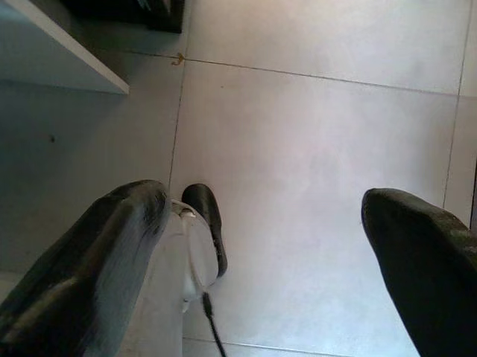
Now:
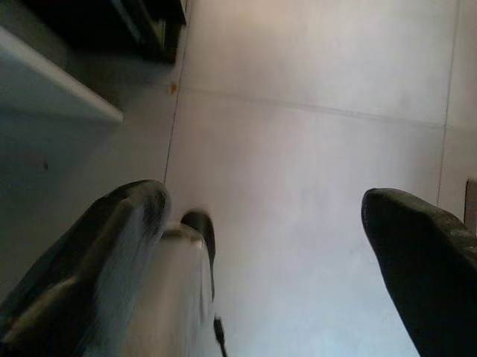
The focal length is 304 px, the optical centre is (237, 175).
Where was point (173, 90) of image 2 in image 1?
[180, 59]
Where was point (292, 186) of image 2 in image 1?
[301, 157]
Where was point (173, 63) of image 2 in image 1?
[179, 32]
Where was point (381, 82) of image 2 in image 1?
[393, 49]
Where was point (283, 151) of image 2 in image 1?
[293, 121]
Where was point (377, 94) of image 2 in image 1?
[389, 62]
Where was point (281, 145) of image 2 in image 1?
[290, 115]
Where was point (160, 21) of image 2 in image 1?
out of view
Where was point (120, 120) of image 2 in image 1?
[126, 91]
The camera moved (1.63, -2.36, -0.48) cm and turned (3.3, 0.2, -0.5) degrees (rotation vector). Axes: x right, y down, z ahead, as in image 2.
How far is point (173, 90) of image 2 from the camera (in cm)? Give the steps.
Match in image 1: (180, 59)
Lens distortion: small
With the camera's turn undone = (180, 59) rotated by (-3.3, -0.2, 0.5) degrees = (181, 78)
Parallax in y = 78 - 90 = -12 px
Pixels from centre = 78 - 175 = -97 px
Depth = (focal length * move down - pixels from centre * move ahead) / parallax = (304 * (-2.36) - (-97) * (-0.48)) / (-12) = (-717.44 - 46.56) / (-12) = -764 / (-12) = 63.7 cm
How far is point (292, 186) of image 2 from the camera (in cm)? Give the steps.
Match in image 1: (301, 157)
Lens distortion: small
With the camera's turn undone = (301, 157) rotated by (-3.3, -0.2, 0.5) degrees = (300, 175)
Parallax in y = 175 - 186 = -11 px
Pixels from centre = 175 - 175 = 0 px
Depth = (focal length * move down - pixels from centre * move ahead) / parallax = (304 * (-2.36) - 0 * (-0.48)) / (-11) = (-717.44 - 0) / (-11) = -717.44 / (-11) = 65.2 cm
